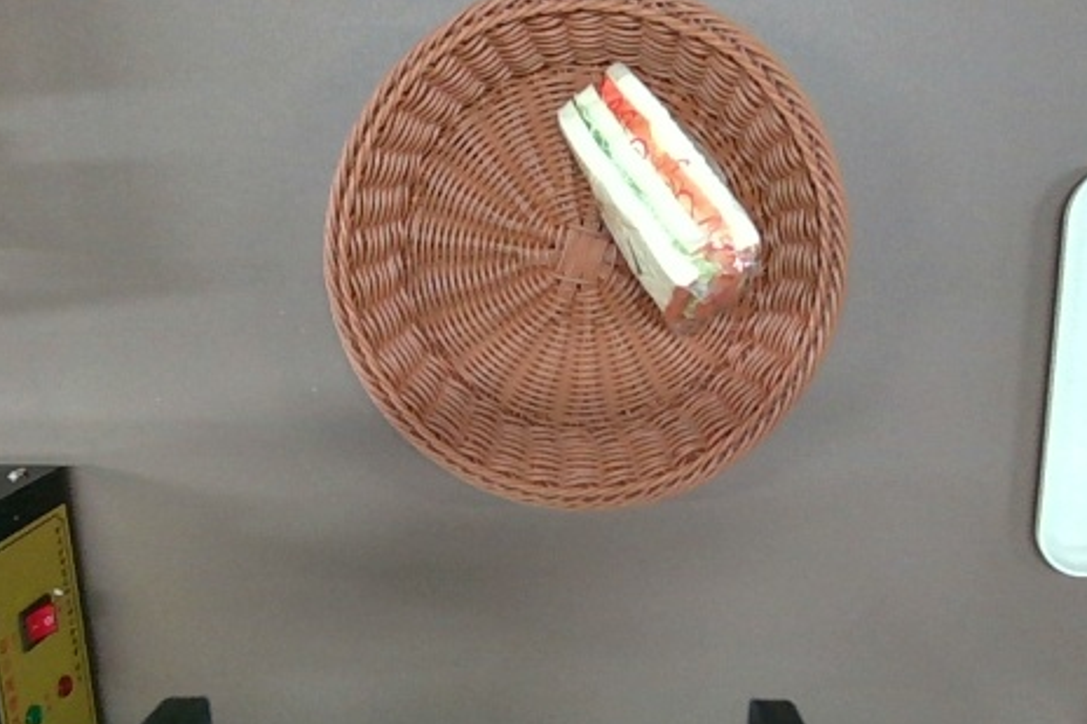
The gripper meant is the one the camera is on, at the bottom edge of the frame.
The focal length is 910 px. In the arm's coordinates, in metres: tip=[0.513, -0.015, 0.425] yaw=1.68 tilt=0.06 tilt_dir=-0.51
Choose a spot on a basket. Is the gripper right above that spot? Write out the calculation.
Basket: pixel (504, 338)
Spot straight below the gripper: (553, 365)
Offset right in the image ~ -0.030 m
Offset up in the image ~ 0.017 m
Image right, in the arm's axes = (cos(yaw), sin(yaw)) = (cos(1.68), sin(1.68)) = (-0.109, 0.994)
Image up, in the arm's axes = (-sin(yaw), cos(yaw)) = (-0.994, -0.109)
Move = offset right * image right + offset up * image up = -0.030 * (-0.109, 0.994) + 0.017 * (-0.994, -0.109) = (-0.014, -0.032) m
Target = tip + move = (0.513, -0.015) + (-0.014, -0.032) = (0.499, -0.047) m
Distance to move = sqrt((-0.014)**2 + (-0.032)**2) = 0.035 m
Lined up (within 0.02 m)? 0.035 >= 0.02, so no
